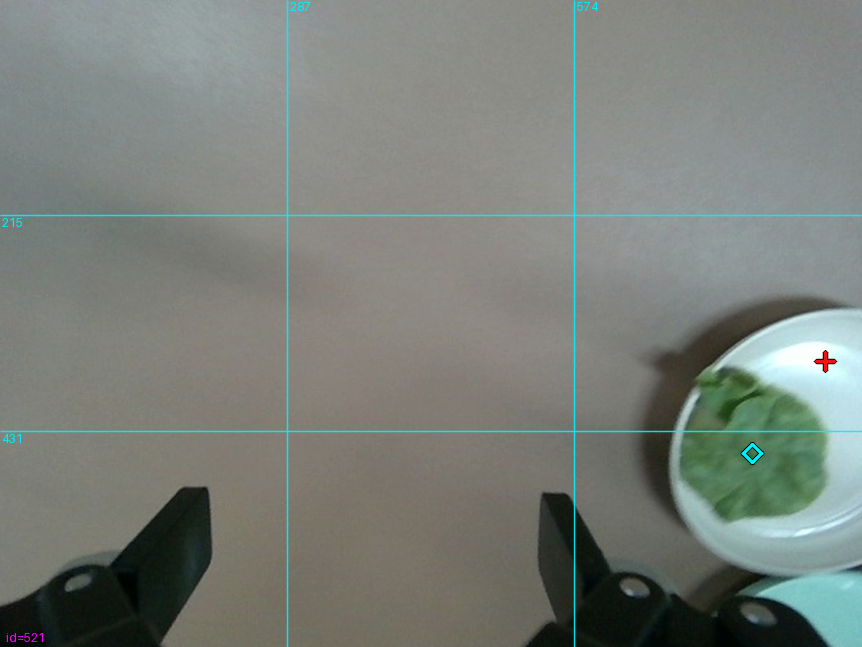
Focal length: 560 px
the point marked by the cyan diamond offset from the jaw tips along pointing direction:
0.210m
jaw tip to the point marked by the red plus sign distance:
0.368m
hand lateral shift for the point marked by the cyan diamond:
right 0.243m
